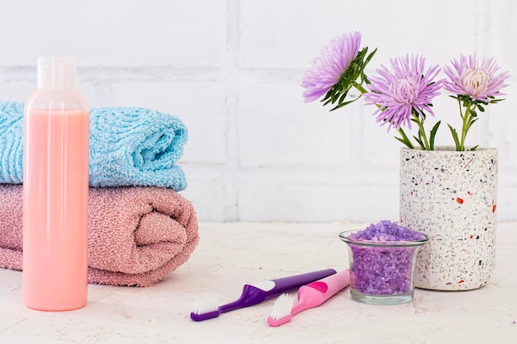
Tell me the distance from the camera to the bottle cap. Roughly 84.9 centimetres.
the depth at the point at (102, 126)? Roughly 93.9 centimetres.
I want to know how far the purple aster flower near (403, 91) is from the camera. Roughly 90.8 centimetres.
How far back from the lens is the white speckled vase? Roughly 93.3 centimetres.
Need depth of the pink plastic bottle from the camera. Roughly 84.8 centimetres.
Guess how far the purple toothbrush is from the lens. Roughly 88.7 centimetres.
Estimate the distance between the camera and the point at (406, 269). Roughly 89.7 centimetres.
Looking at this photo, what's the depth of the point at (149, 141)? Roughly 95.1 centimetres.
